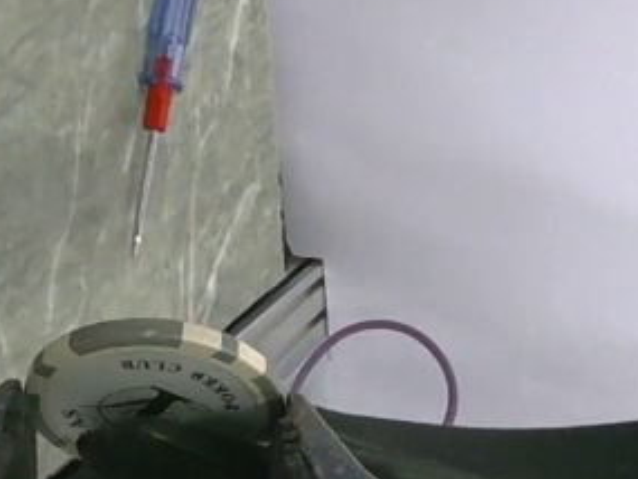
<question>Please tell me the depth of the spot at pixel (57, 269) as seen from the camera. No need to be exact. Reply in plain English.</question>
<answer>Roughly 496 mm from the viewpoint.</answer>
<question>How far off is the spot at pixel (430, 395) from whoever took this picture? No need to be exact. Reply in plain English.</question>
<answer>I'd estimate 803 mm.</answer>
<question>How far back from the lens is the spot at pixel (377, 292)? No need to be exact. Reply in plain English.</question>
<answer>The camera is 788 mm from the spot at pixel (377, 292).</answer>
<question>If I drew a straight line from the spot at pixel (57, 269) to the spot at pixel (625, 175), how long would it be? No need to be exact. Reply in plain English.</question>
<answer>About 390 mm, straight-line.</answer>
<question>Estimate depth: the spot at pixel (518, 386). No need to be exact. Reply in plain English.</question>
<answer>Looks like 765 mm.</answer>
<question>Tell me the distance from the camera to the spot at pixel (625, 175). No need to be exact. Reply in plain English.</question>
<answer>It's roughly 678 mm from the lens.</answer>
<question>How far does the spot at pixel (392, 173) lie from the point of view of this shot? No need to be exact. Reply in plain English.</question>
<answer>It's roughly 749 mm from the lens.</answer>
